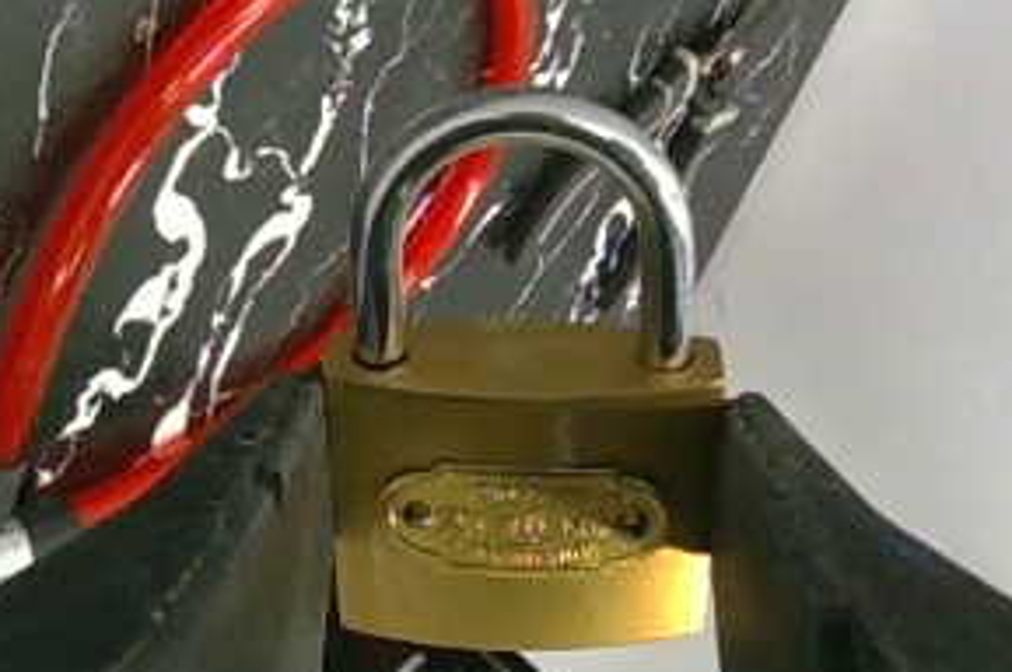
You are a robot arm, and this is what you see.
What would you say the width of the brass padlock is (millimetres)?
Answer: 37 mm
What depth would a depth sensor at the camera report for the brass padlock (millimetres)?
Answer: 141 mm
